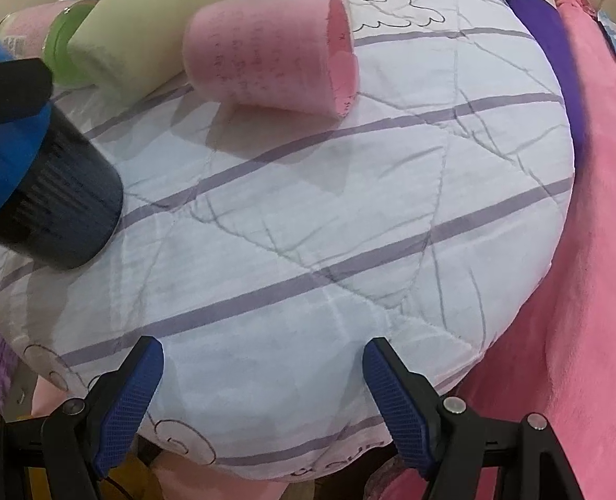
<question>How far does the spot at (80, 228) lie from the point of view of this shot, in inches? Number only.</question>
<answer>4.3</answer>
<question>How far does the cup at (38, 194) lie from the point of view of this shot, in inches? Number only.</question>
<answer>3.2</answer>
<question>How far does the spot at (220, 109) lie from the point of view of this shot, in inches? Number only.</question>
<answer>5.9</answer>
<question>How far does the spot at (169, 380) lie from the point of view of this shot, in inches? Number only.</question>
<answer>4.5</answer>
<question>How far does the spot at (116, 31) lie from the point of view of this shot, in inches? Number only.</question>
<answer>4.1</answer>
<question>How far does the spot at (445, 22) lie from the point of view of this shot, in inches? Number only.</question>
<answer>6.9</answer>
